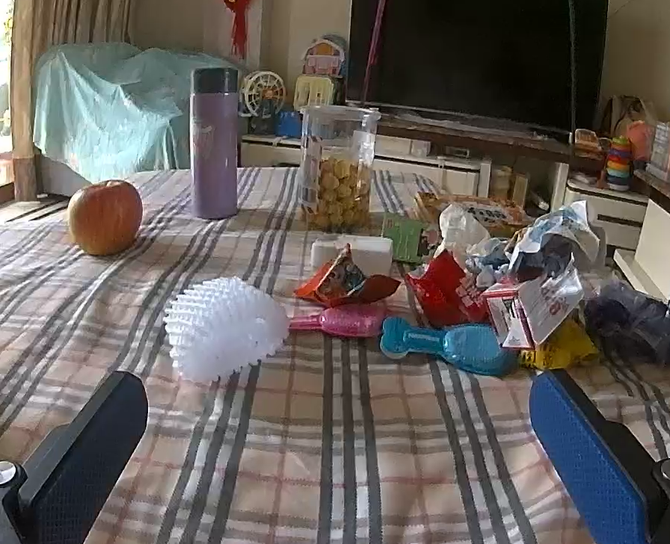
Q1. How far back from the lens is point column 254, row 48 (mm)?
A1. 2196 mm

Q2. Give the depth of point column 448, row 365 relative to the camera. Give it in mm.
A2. 338 mm

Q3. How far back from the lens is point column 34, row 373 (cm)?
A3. 28.4 cm

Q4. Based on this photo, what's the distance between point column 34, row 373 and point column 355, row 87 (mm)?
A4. 1997 mm

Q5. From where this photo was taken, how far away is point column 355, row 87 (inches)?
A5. 79.7 in

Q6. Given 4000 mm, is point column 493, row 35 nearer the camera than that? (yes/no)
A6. Yes

